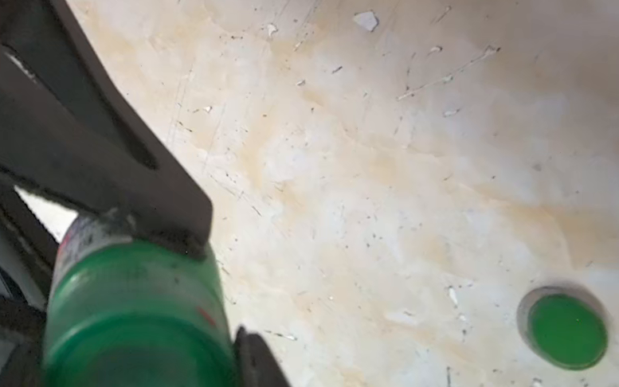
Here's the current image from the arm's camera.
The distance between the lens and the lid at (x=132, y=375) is 9.0 centimetres.
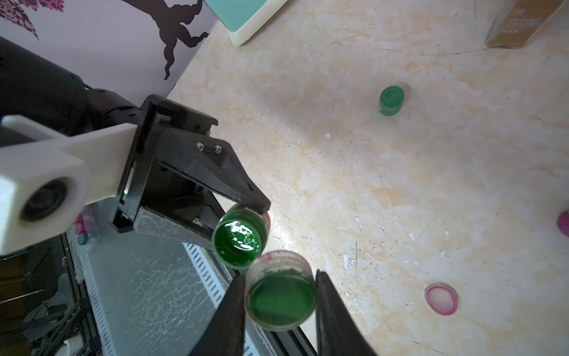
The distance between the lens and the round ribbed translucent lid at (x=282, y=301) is 8.6 centimetres.
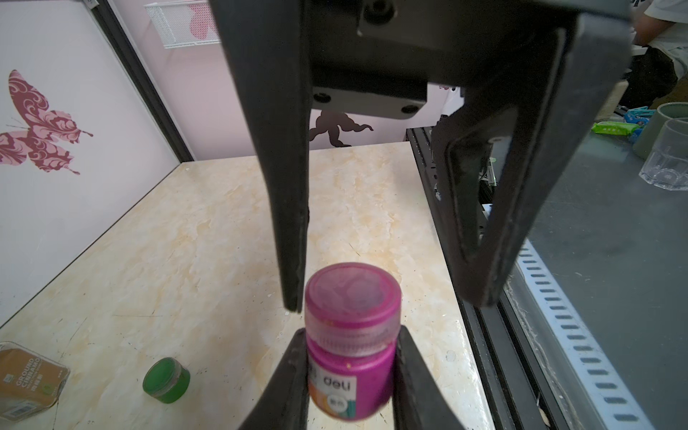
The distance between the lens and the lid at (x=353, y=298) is 8.0 centimetres.
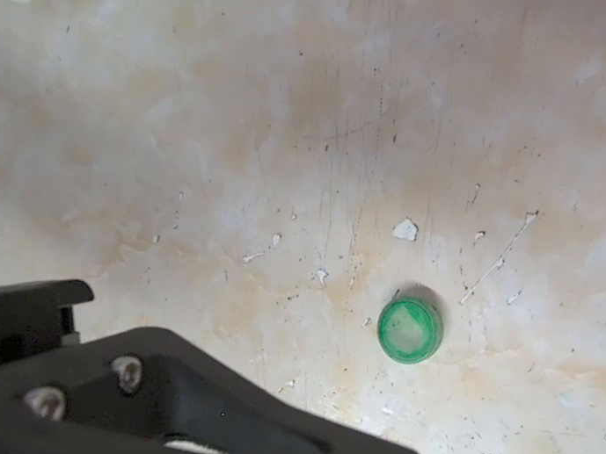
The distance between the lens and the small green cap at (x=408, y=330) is 30.2 centimetres.
